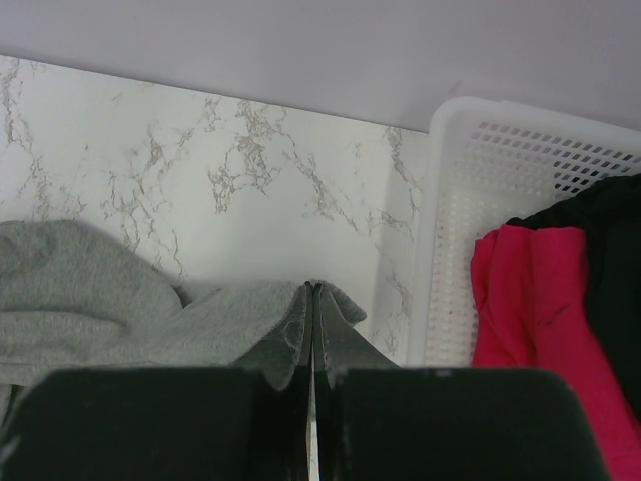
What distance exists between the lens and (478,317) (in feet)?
1.30

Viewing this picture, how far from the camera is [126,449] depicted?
3.0 centimetres

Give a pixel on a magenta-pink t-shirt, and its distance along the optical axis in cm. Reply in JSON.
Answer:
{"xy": [521, 291], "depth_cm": 36.9}

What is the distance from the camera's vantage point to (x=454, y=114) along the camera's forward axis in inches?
13.29

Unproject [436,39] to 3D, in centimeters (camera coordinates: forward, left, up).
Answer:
(32.4, -9.8, 16.8)

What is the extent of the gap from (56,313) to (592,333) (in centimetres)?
45.0

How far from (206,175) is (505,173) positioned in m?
0.31

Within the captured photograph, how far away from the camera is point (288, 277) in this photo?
391 millimetres

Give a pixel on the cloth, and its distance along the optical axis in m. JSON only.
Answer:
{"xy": [101, 302], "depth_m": 0.357}

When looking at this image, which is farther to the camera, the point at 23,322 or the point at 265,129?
the point at 265,129

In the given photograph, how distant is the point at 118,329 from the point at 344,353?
1.045 feet

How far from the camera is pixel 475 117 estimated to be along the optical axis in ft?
1.14

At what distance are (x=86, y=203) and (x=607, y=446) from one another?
0.51 metres

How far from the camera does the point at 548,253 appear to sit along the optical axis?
1.115 ft

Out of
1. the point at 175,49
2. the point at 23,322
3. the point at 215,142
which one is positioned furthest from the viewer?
the point at 215,142

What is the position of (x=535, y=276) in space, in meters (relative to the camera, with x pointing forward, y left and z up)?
(0.347, -0.194, -0.031)

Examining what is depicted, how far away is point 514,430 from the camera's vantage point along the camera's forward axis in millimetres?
31

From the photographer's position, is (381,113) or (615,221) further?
(381,113)

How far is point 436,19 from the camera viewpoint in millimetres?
306
